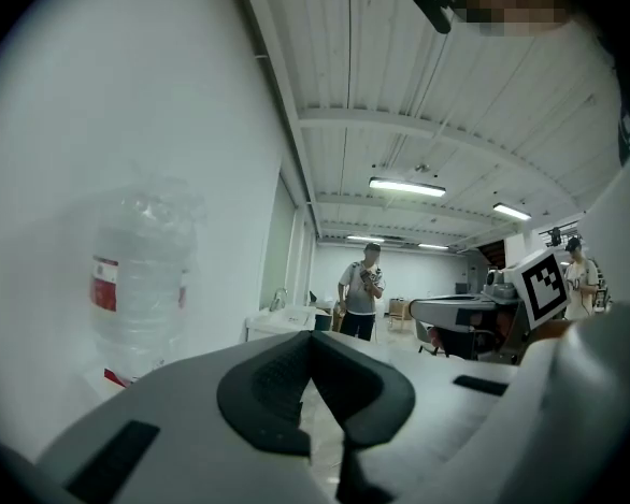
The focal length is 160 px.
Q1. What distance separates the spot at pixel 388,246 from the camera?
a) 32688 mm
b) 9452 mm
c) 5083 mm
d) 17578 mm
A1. c

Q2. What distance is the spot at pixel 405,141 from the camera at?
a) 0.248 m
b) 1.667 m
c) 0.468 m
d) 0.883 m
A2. b

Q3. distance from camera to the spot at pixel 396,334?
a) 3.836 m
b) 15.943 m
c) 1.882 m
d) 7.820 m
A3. a

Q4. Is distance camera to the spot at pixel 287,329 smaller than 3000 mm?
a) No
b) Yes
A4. b

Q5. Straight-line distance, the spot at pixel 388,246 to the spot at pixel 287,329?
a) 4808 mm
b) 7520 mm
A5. a

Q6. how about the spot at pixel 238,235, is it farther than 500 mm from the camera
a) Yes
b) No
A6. a

